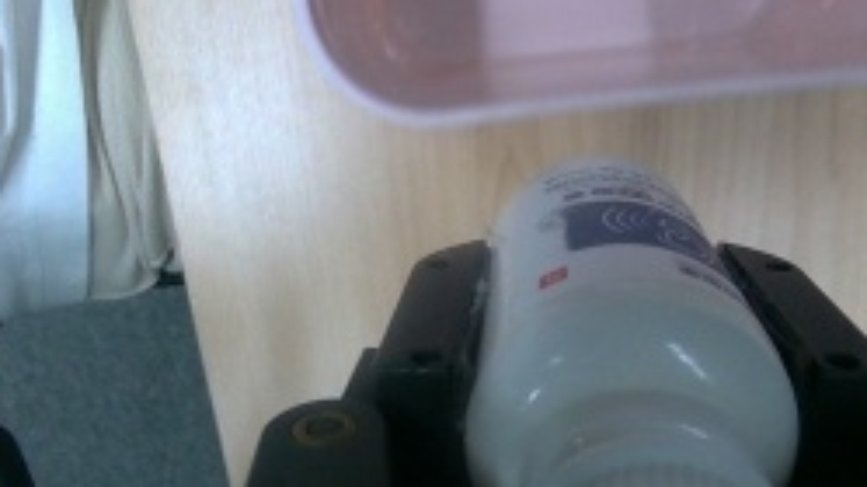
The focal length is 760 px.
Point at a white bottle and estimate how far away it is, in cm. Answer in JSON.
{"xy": [631, 426], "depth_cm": 6.2}
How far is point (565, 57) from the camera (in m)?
0.274
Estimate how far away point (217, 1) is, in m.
0.260
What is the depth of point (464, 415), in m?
0.074
